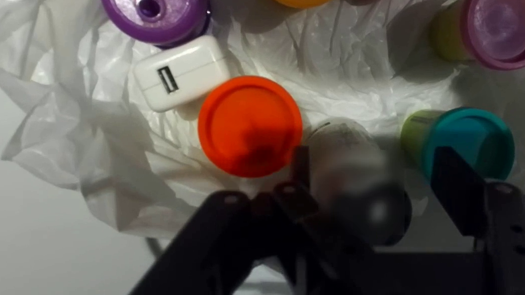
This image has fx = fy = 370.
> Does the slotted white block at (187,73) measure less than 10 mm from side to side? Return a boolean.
false
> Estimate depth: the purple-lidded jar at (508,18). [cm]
19.6 cm
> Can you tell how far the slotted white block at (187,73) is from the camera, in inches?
7.2 in
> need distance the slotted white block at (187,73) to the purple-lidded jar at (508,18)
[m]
0.169 m
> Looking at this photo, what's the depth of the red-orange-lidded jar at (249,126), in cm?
18.5 cm
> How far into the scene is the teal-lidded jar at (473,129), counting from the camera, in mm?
200 mm
